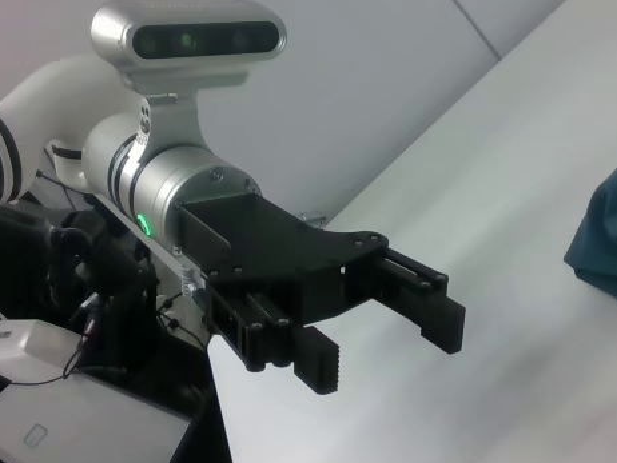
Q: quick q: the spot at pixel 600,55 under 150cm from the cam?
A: yes
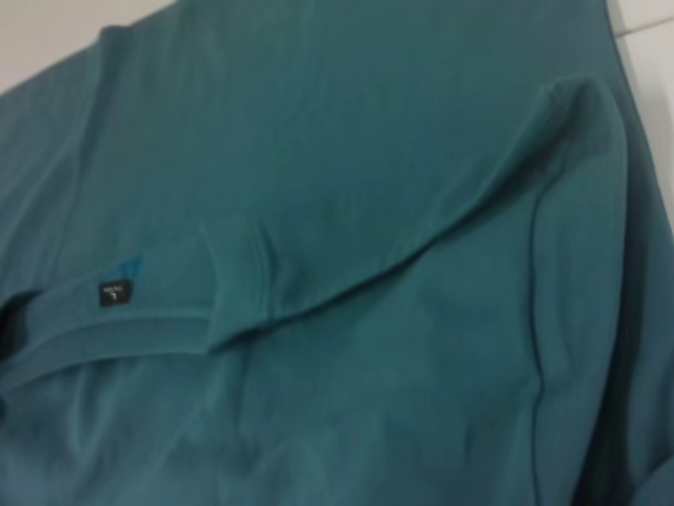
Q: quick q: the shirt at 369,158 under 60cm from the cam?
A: yes
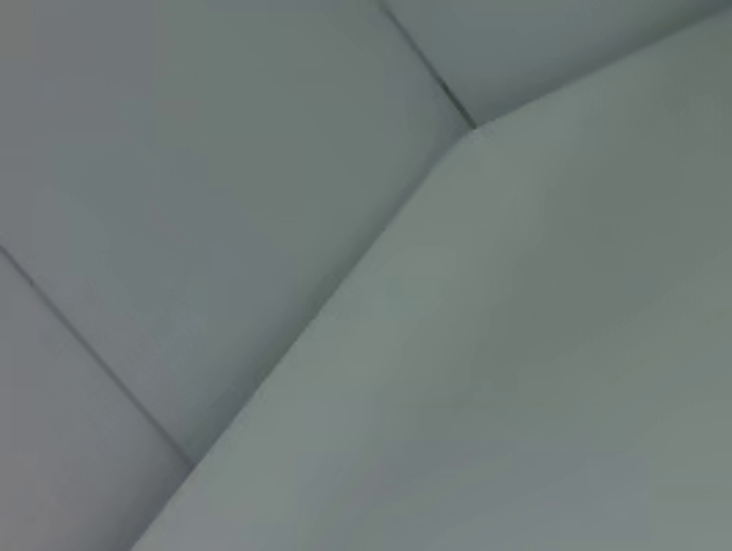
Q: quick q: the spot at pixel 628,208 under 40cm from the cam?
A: no
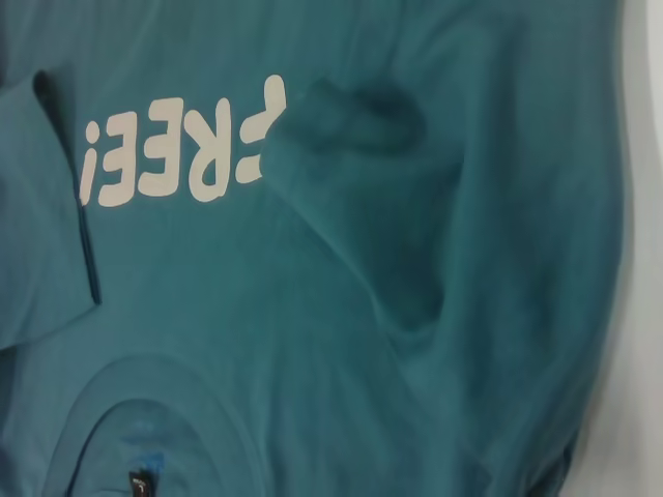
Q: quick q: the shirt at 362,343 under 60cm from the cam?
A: yes
